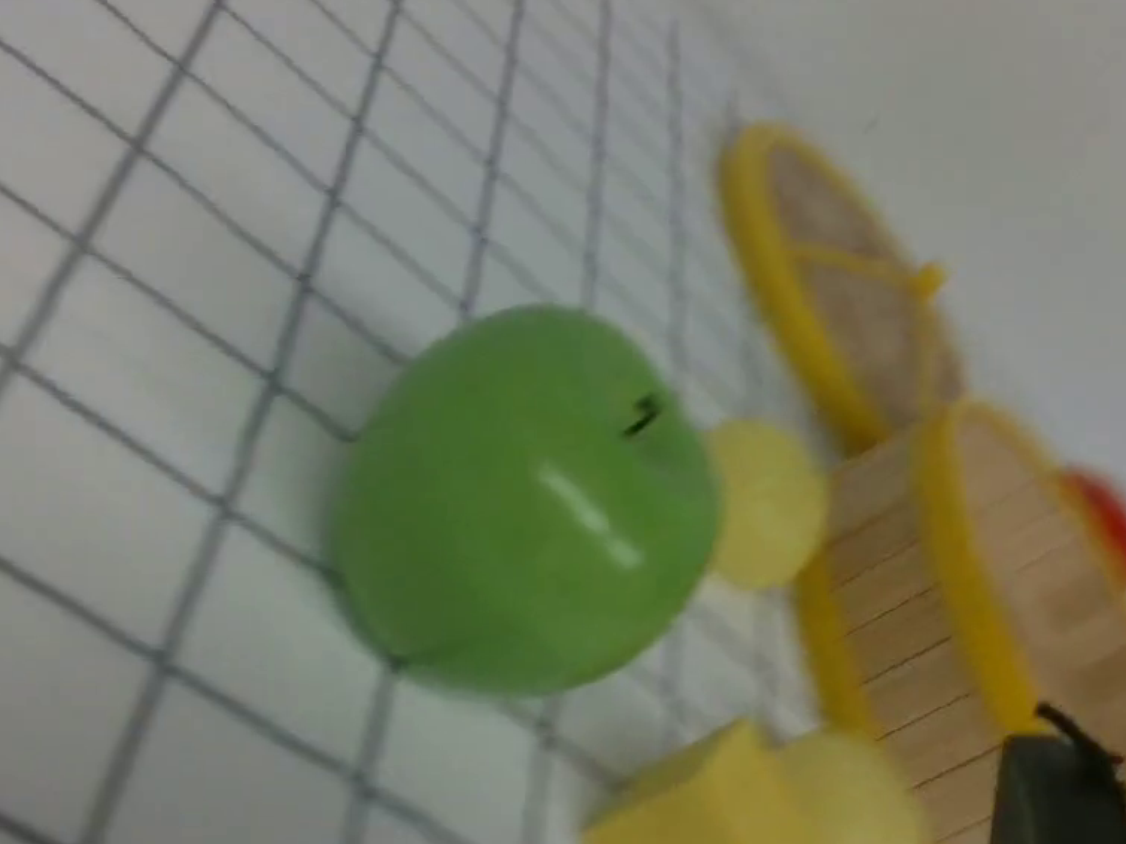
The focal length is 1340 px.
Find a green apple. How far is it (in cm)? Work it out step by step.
Pixel: (531, 489)
Edge pixels: (353, 609), (681, 413)
Size in pixels = sqrt((681 - 353)^2 + (609 - 413)^2) = 382 px
Actual size ≈ 7.7 cm
Depth = focal length * actual size / size in pixels = 1340 * 7.7 / 382 = 27.0 cm
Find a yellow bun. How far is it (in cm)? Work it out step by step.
Pixel: (770, 474)
Edge pixels: (765, 424), (771, 587)
Size in pixels = sqrt((771 - 765)^2 + (587 - 424)^2) = 163 px
Actual size ≈ 5.1 cm
Depth = focal length * actual size / size in pixels = 1340 * 5.1 / 163 = 41.9 cm
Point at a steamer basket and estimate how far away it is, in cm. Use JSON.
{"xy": [968, 612], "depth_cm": 43.1}
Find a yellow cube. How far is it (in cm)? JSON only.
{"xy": [697, 840], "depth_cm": 30.2}
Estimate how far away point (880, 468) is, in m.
0.49
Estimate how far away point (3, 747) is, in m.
0.20
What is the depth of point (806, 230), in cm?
63.3
